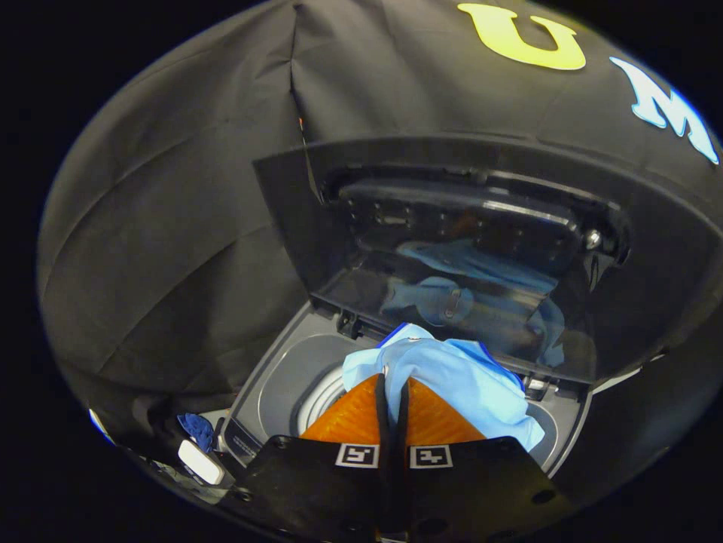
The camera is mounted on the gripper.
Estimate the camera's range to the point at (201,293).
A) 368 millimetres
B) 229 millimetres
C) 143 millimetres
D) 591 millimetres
D
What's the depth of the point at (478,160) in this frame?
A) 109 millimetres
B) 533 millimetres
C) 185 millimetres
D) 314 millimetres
A
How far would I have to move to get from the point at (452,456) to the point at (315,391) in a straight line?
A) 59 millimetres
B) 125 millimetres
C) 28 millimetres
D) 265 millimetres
D
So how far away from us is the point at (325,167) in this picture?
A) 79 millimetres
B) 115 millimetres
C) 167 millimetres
C
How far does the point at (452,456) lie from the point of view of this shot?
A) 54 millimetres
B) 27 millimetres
A
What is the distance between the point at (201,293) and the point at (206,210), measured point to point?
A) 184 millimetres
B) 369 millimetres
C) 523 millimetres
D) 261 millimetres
D
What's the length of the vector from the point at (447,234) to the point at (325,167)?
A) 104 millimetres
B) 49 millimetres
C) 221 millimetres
A
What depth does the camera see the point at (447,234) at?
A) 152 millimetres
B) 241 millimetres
A
